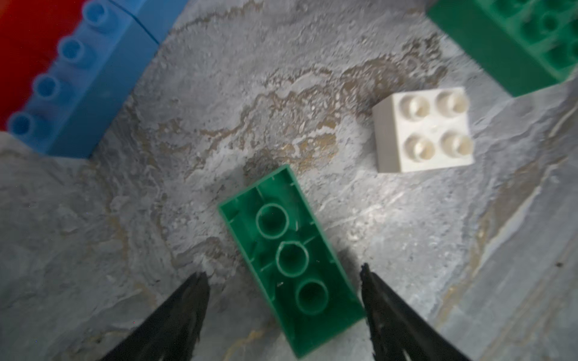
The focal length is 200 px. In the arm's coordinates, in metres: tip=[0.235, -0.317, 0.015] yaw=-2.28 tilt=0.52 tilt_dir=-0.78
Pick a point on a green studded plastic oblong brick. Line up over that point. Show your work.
Green studded plastic oblong brick: at (296, 267)
Spot straight below the gripper: (284, 284)
Error right in the picture ≈ 0.004 m
Error up in the picture ≈ 0.012 m
Picture right, in the arm's axes = (cos(yaw), sin(yaw)) = (cos(-2.28), sin(-2.28)) = (-0.651, -0.759)
Picture up, in the arm's axes = (-sin(yaw), cos(yaw)) = (0.759, -0.651)
Move = error right × picture right + error up × picture up = 0.004 × (-0.651, -0.759) + 0.012 × (0.759, -0.651) = (0.007, -0.011) m
New position = tip + move = (0.235, -0.317) + (0.007, -0.011) = (0.242, -0.328) m
Length of the move = √(0.007² + (-0.011)²) = 0.013 m
Lined up to begin with (within 0.02 m)? 0.013 < 0.02, so yes
